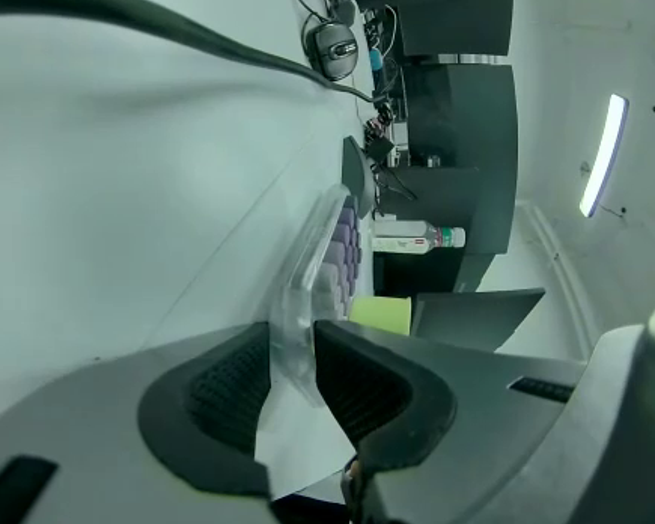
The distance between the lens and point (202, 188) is 7 cm.
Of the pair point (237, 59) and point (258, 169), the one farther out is point (258, 169).
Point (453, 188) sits 49 cm from the camera.
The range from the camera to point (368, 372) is 9 cm.
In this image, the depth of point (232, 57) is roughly 5 cm.
